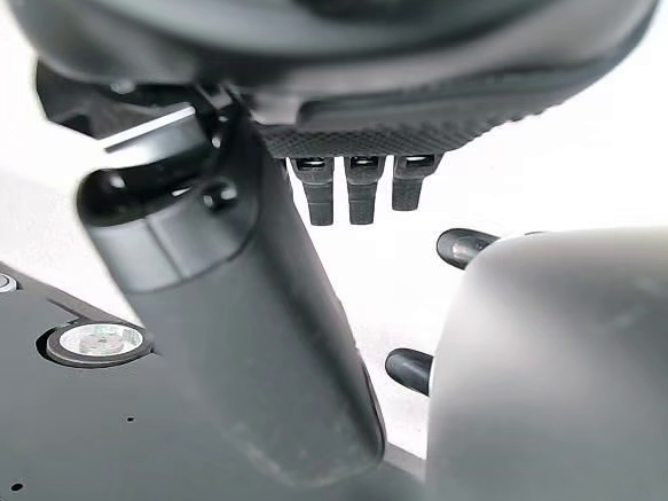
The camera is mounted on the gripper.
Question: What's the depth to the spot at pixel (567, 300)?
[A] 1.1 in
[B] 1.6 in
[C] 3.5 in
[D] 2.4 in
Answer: [C]

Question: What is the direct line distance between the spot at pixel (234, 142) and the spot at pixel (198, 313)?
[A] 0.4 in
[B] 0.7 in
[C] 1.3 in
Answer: [C]

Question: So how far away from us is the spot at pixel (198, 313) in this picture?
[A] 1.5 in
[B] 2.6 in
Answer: [B]

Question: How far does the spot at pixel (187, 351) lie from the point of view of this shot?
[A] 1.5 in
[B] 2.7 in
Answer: [B]

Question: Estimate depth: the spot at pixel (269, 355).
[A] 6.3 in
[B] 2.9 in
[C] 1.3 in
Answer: [B]

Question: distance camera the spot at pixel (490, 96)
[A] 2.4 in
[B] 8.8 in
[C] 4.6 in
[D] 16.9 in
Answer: [A]

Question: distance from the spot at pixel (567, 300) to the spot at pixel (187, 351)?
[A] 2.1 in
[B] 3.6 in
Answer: [B]

